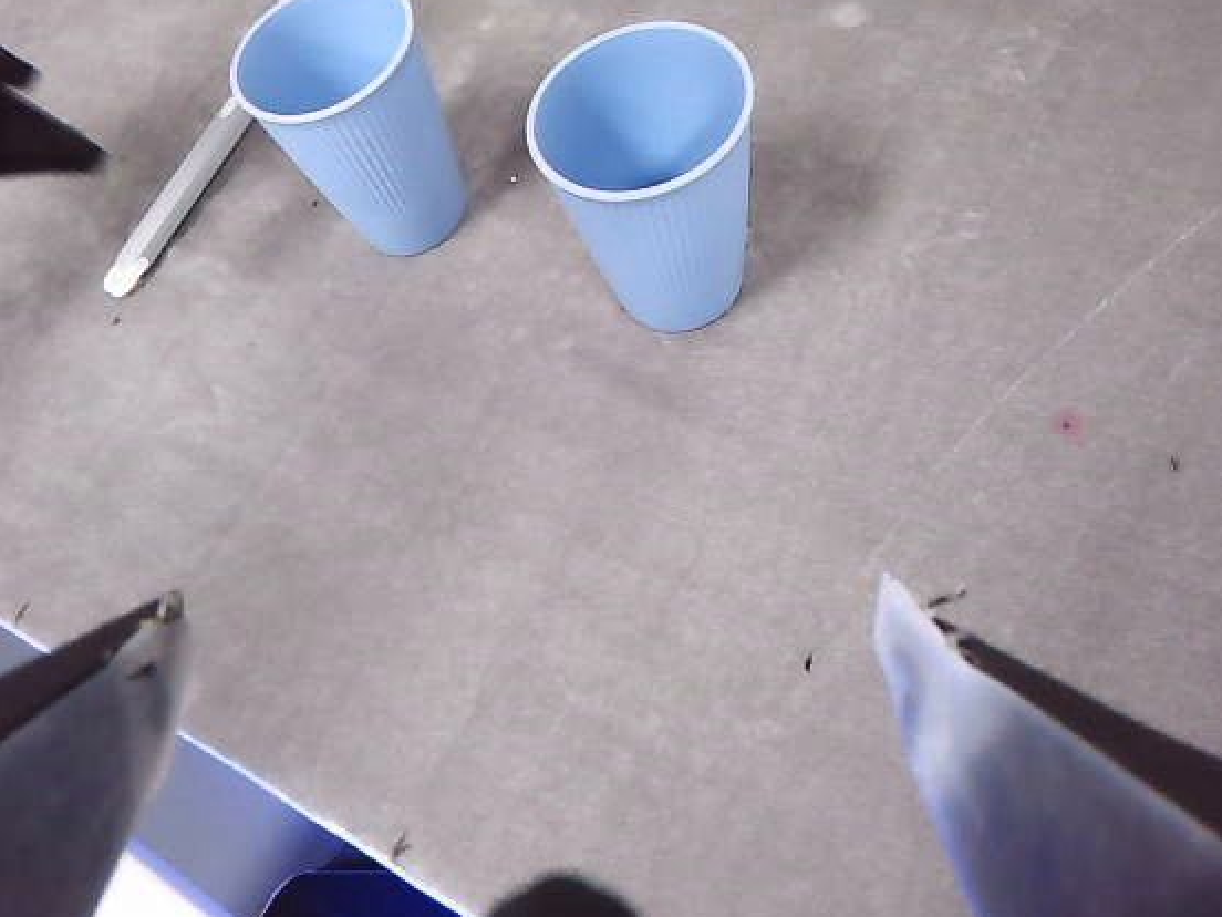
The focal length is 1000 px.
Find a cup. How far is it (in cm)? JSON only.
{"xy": [330, 69], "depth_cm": 45.6}
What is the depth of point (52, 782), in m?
0.10
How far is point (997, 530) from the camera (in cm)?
36.3
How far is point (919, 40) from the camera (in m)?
0.47
